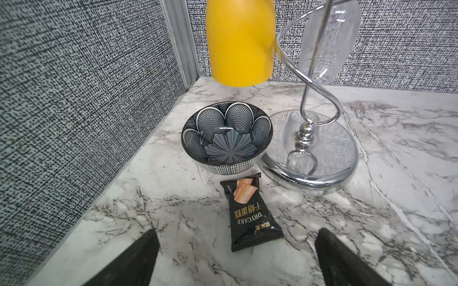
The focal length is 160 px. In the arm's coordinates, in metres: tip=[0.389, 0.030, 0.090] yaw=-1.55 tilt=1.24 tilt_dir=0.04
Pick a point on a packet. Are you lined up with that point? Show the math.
Packet: pixel (255, 228)
Where the gripper would land if it went straight down: (237, 266)
Offset right in the image ≈ 0.020 m
Offset up in the image ≈ 0.026 m
Image right, in the arm's axes = (cos(yaw), sin(yaw)) = (cos(-1.55), sin(-1.55)) = (0.021, -1.000)
Image up, in the arm's axes = (-sin(yaw), cos(yaw)) = (1.000, 0.021)
Move = offset right · image right + offset up · image up = 0.020 · (0.021, -1.000) + 0.026 · (1.000, 0.021) = (0.026, -0.019) m
Goal = tip + move = (0.389, 0.030) + (0.026, -0.019) = (0.415, 0.011) m
Length of the move = √(0.026² + (-0.019)²) = 0.032 m
Lined up (within 0.02 m)? 0.032 ≥ 0.02, so no
